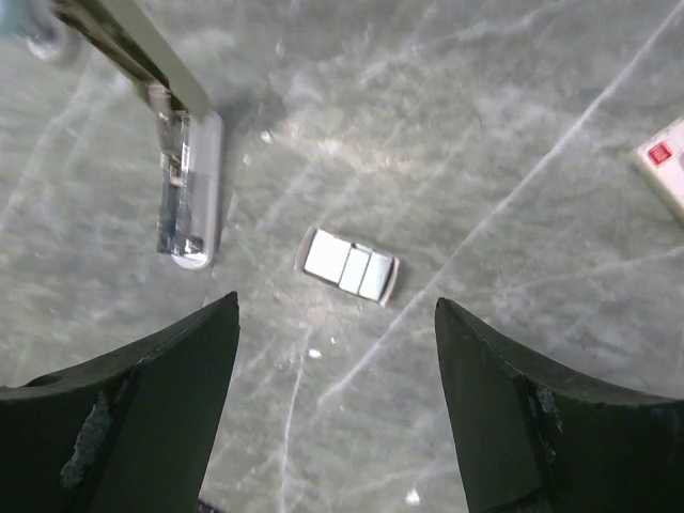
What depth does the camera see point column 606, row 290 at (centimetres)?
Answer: 22.6
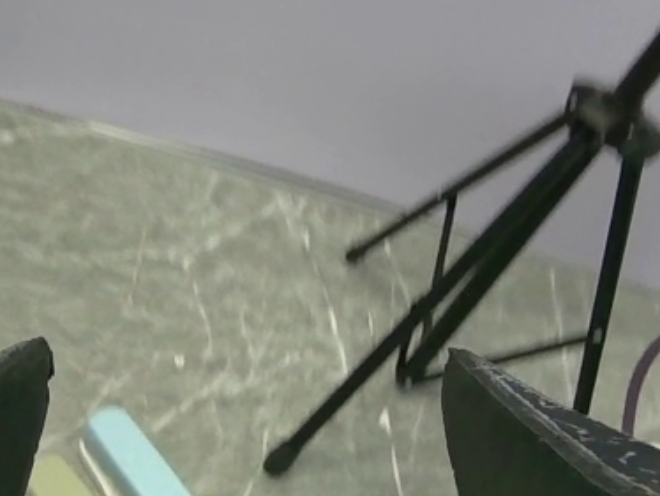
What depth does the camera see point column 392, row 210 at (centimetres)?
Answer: 82.1
